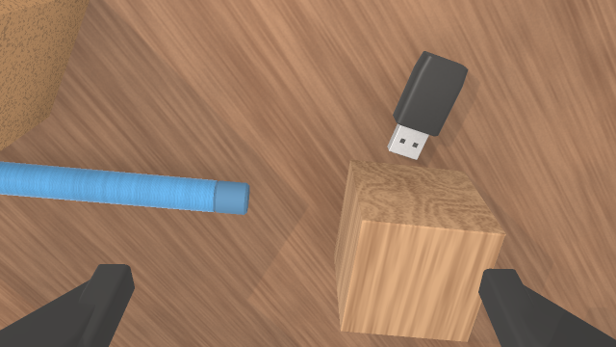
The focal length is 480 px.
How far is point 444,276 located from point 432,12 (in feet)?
0.302

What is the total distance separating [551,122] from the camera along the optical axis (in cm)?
19.0

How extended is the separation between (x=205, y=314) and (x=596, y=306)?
7.38 inches

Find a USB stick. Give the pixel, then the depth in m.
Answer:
[425, 102], 0.175 m

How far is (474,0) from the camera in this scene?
169 mm

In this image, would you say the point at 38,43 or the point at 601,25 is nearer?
the point at 38,43

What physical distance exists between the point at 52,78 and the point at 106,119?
25mm

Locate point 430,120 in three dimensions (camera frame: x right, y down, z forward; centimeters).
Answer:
(4.5, -1.9, 17.8)

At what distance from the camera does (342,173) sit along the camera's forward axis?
199 millimetres

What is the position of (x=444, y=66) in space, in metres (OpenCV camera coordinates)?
(0.048, -0.037, 0.170)

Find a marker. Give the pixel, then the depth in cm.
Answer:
(123, 188), 18.8 cm

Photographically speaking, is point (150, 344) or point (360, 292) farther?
point (150, 344)

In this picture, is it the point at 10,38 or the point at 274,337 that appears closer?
the point at 10,38

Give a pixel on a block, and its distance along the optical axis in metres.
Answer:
(412, 252), 0.159 metres

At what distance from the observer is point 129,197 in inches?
7.43

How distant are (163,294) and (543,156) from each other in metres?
0.178

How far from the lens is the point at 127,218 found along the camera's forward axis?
20.8cm

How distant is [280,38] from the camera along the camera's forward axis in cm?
17.5

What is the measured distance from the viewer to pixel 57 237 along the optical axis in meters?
0.213

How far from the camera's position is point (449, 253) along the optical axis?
16.0 centimetres
